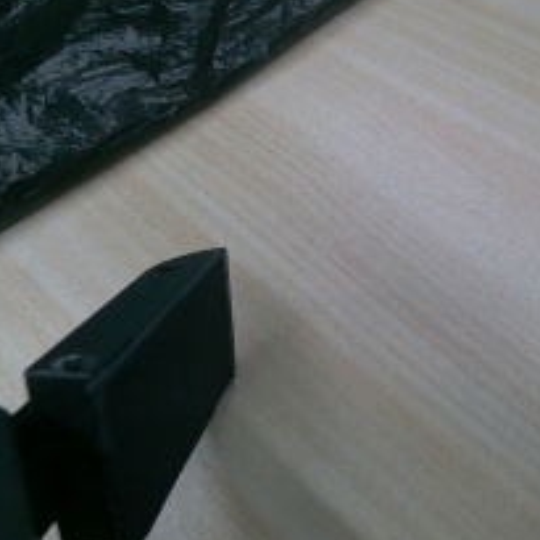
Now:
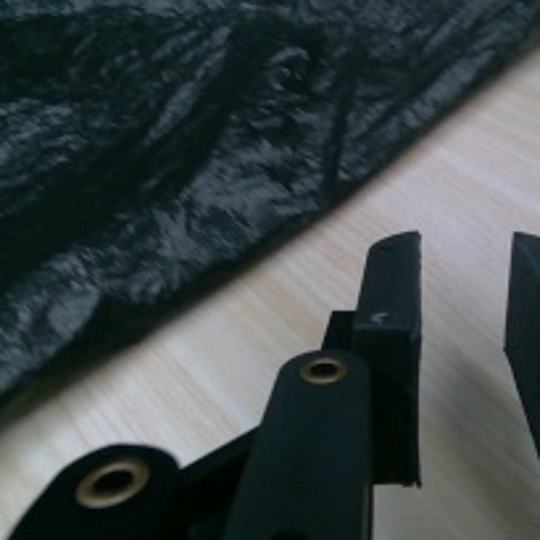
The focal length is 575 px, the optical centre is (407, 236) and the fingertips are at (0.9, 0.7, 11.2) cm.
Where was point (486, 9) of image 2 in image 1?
out of view
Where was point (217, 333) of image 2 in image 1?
[67, 233]
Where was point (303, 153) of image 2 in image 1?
[174, 43]
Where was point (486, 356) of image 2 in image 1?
[365, 250]
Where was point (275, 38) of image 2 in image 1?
out of view
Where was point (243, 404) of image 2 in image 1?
[93, 306]
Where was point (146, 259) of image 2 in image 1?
out of view
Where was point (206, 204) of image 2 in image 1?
[54, 89]
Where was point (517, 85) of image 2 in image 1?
out of view
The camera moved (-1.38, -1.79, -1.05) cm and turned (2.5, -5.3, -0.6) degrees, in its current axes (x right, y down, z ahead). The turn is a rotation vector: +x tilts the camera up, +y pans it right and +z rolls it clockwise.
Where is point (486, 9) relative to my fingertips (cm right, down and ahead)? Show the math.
In image 1: out of view, so can't triangulate
Depth ≈ 17.4 cm
Right of the camera = (x - centre x) · depth / focal length = (486 - 407) · 17.4 / 575 = 2.4 cm
Down from the camera = (y - centre y) · depth / focal length = (9 - 236) · 17.4 / 575 = -6.9 cm
From the fingertips = (right, down, depth) - fingertips = (2.4, -6.9, 17.4) - (0.9, 0.7, 11.2) = (1.5, -7.6, 6.2) cm
Is that point where the fingertips would close? no
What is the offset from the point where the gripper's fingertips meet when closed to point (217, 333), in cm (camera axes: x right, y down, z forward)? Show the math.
In image 1: (67, 233)
Lens distortion: small
Corrected for the turn = (67, 233) rotated by (-2.5, 5.3, 0.6) degrees = (135, 255)
Shift in x = 135 - 217 = -82 px
Pixels from centre = 135 - 407 = -272 px
Depth = (focal length · move right - pixels from centre · move ahead) / shift = (575 · (-1.38) - (-272) · (-1.05)) / (-82) = (-793.5 - 285.6) / (-82) = -1079.1 / (-82) = 13.2 cm
Right of the camera = (x - centre x) · depth / focal length = (217 - 407) · 13.2 / 575 = -4.4 cm
Down from the camera = (y - centre y) · depth / focal length = (333 - 236) · 13.2 / 575 = 2.2 cm
From the fingertips = (right, down, depth) - fingertips = (-4.4, 2.2, 13.2) - (0.9, 0.7, 11.2) = (-5.3, 1.5, 2.0) cm
Is that point where the fingertips would close? no
